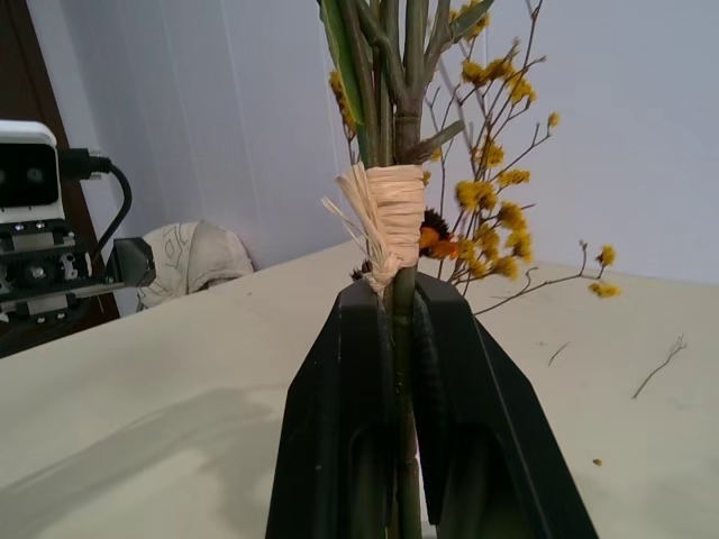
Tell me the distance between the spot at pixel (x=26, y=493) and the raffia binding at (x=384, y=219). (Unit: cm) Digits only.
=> 40.7
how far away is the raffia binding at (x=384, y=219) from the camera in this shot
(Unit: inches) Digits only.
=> 3.5
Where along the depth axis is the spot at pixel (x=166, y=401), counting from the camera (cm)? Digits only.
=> 44.6
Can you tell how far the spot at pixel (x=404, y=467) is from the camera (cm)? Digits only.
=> 8.5
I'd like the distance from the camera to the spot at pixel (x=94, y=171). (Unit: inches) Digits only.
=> 10.5
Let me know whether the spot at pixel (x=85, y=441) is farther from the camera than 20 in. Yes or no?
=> No
